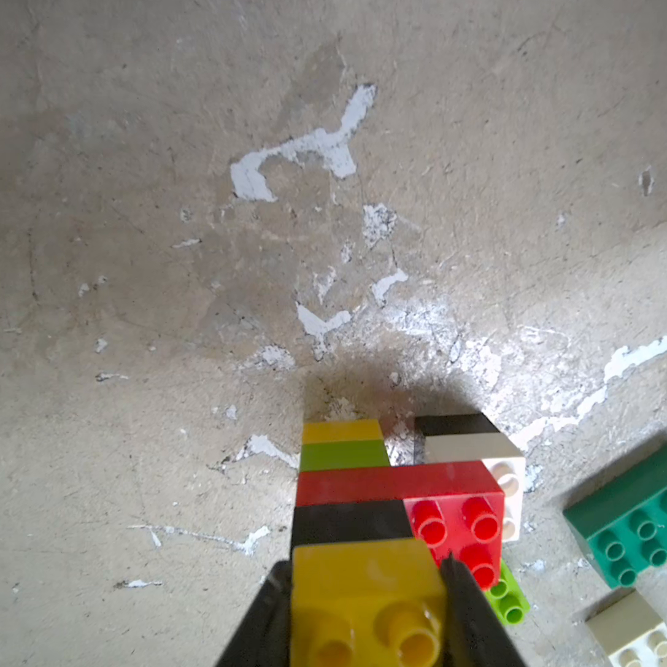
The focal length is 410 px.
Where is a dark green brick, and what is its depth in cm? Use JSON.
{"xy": [650, 516], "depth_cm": 18.1}
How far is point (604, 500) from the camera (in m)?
0.19
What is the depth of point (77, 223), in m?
0.15
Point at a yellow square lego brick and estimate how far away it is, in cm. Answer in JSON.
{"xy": [367, 590], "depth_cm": 8.1}
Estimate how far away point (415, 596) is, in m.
0.08
